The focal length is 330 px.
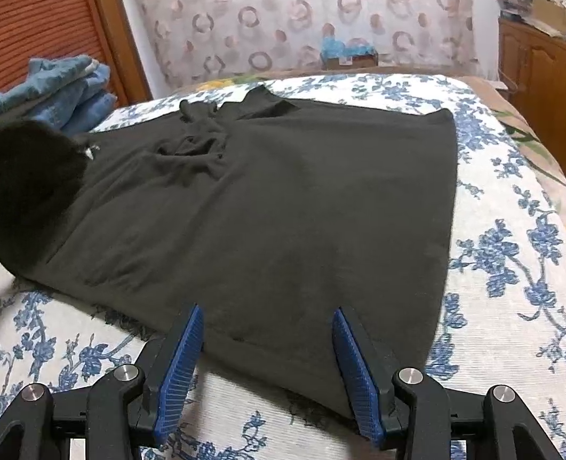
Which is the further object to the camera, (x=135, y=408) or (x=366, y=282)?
(x=366, y=282)

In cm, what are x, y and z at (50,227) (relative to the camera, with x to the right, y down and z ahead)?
(-19.0, -0.2, 22.1)

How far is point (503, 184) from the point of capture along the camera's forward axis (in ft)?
0.601

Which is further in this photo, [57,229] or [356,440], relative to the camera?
[57,229]

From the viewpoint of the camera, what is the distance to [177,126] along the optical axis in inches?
13.46

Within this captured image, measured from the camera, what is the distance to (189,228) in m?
0.191

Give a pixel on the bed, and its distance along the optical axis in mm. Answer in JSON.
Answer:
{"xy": [516, 246], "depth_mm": 145}

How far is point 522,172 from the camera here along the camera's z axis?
0.189 meters

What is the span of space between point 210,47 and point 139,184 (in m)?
2.125

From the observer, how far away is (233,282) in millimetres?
156

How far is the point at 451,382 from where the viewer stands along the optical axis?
0.105 m

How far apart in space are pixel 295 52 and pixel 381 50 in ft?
1.818

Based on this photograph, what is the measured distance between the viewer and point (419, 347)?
0.381 ft

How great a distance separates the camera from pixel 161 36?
1935mm

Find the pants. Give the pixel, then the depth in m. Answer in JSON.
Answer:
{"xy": [265, 204], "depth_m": 0.197}

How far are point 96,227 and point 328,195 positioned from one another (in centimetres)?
16.7

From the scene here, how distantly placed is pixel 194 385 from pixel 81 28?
144.6 centimetres

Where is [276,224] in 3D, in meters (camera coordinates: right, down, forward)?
(-0.004, -0.003, 0.180)

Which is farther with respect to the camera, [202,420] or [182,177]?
[182,177]
